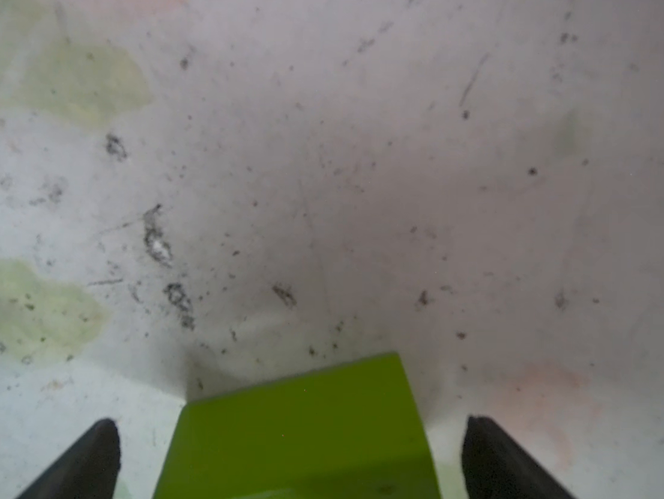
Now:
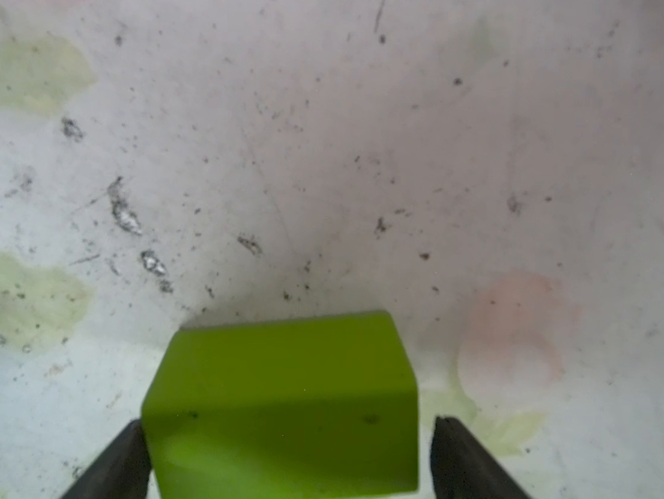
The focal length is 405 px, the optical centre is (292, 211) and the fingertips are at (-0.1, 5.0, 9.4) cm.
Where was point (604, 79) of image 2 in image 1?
out of view
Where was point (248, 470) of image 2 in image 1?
out of view
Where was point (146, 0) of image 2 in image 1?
[222, 27]
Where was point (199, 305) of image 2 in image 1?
[219, 346]
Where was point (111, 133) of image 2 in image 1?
[159, 158]
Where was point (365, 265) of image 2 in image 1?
[399, 334]
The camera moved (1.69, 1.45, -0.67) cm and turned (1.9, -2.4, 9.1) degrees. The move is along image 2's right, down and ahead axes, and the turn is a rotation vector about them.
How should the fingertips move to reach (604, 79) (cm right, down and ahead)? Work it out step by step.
Same point in image 1: out of view, so can't triangulate
Depth ≈ 9.6 cm
Right of the camera ≈ 7.4 cm
Down from the camera ≈ -2.9 cm
From the fingertips = (right, down, depth) - fingertips = (7.4, -2.9, 9.6) - (-0.1, 5.0, 9.4) = (7.5, -7.9, 0.2) cm
Between the fingers? no
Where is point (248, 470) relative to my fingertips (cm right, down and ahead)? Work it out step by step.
Same point in image 1: out of view, so can't triangulate
Depth ≈ 8.9 cm
Right of the camera ≈ -1.0 cm
Down from the camera ≈ 5.3 cm
From the fingertips = (right, down, depth) - fingertips = (-1.0, 5.3, 8.9) - (-0.1, 5.0, 9.4) = (-0.9, 0.3, -0.5) cm
Between the fingers? yes
